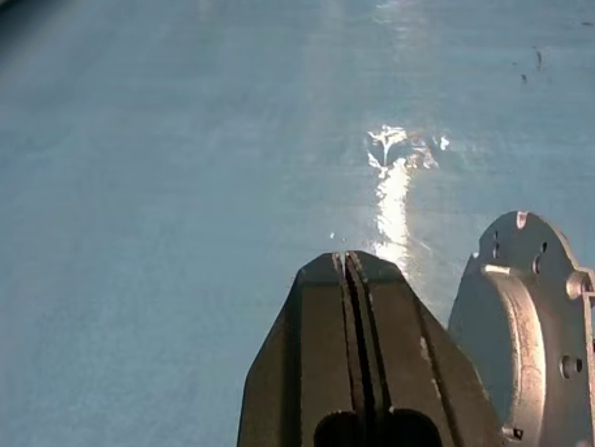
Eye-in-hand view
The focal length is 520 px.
If you stretched a string from the point at column 404, row 108 straight to the point at column 271, row 123, how long would it be? Measure in millimetres. Reply in plain English. Around 90 millimeters.
Is the gap between the camera and the point at column 236, row 44 smaller than 200 millimeters? Return a boolean. False
Which one is farther, camera-wise: the point at column 188, row 408 or the point at column 203, row 86? Reply in plain English. Looks like the point at column 203, row 86.
How distant is the point at column 297, row 63 from the point at column 188, row 408? Measure in millimetres. Reply in plain English. About 260 millimeters, straight-line.
Does the point at column 404, row 108 fall at a range of less than 600 millimeters from the camera? Return a boolean. True
Tell me the distance from the camera to the point at column 529, row 276. Measure in millimetres. Reply in plain English. Close to 145 millimeters.
What is the distance between the camera and the point at column 271, row 123? Measure in millimetres. Reply in plain English. That's 336 millimeters.
